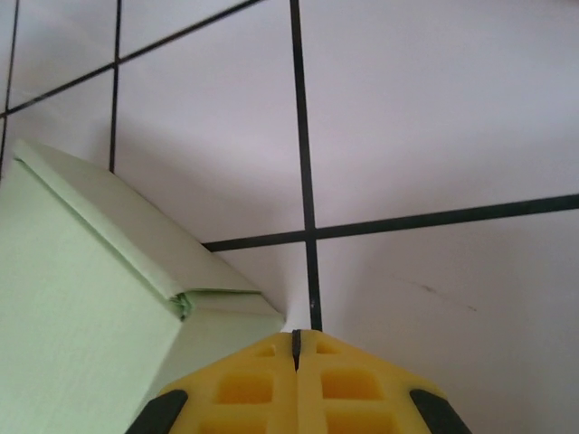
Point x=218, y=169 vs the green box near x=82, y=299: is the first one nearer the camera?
no

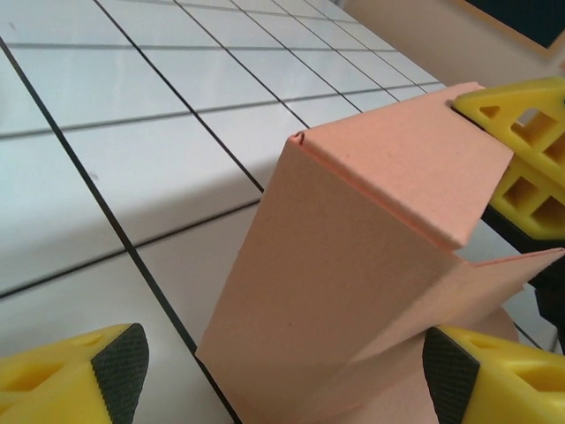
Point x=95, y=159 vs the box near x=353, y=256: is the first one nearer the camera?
no

